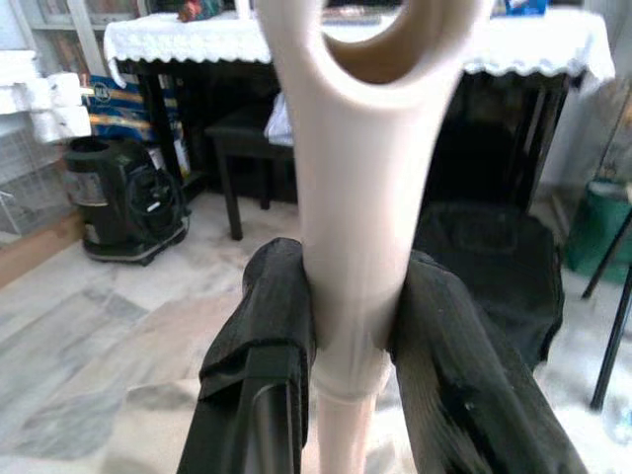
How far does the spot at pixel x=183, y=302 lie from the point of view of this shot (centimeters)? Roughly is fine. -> 118cm
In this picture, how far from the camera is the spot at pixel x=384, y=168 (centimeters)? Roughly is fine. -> 6cm
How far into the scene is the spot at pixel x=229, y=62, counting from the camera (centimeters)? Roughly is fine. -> 116cm
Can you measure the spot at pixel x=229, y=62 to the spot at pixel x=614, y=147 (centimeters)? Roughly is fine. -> 120cm
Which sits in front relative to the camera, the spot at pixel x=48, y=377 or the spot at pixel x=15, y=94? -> The spot at pixel x=48, y=377
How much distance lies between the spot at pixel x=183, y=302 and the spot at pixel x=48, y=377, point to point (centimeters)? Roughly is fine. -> 37cm
